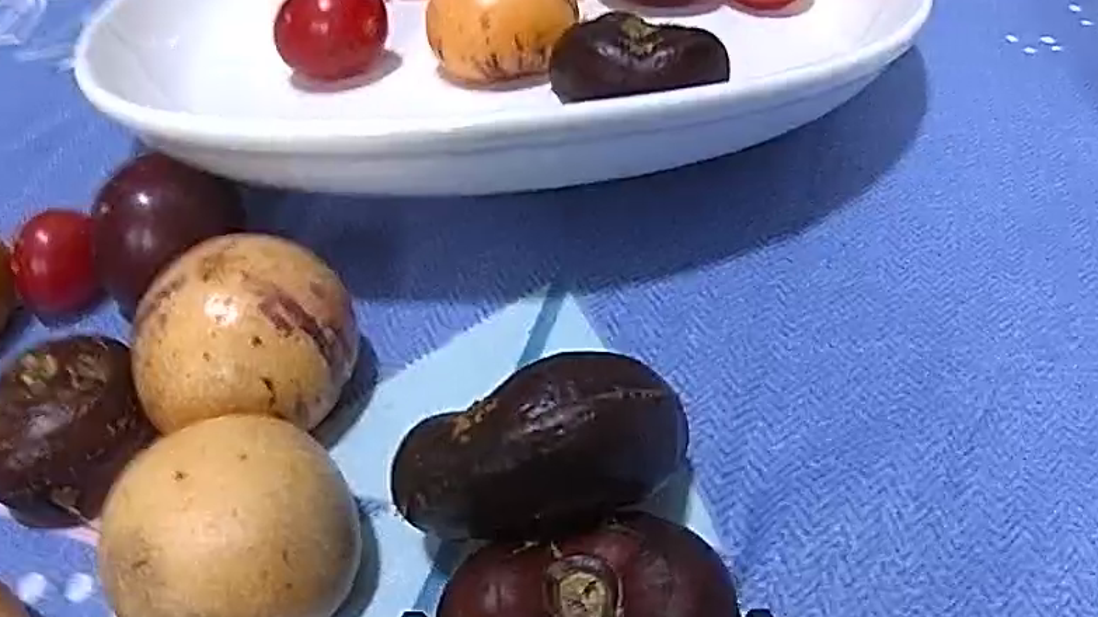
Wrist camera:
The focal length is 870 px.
With 12 o'clock as straight ahead, which is closer to the direction of the white plate seen at (175, 59) for a viewer in front of the camera looking back at it: 9 o'clock or 3 o'clock? -> 3 o'clock
Suppose a robot drags the white plate seen at (175, 59) a little to the left. Relative to the image, is that toward the centre or away from the centre? -> away from the centre
